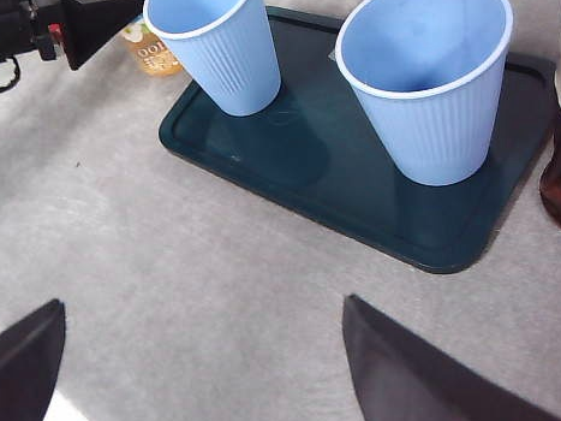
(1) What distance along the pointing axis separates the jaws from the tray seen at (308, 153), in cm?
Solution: Around 27.5 cm forward.
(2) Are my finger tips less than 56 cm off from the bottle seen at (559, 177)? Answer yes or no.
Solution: Yes
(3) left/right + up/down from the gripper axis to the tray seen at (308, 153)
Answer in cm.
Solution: The alignment correction needed for the tray seen at (308, 153) in gripper coordinates is 7.8 cm to the right and 5.0 cm down.
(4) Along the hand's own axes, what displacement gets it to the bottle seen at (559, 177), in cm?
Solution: Move 17.9 cm to the right, 2.3 cm down and 15.2 cm forward.
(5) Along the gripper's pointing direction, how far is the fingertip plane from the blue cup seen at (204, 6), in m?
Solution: Approx. 0.327 m.
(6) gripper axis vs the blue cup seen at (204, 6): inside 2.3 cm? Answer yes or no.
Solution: No
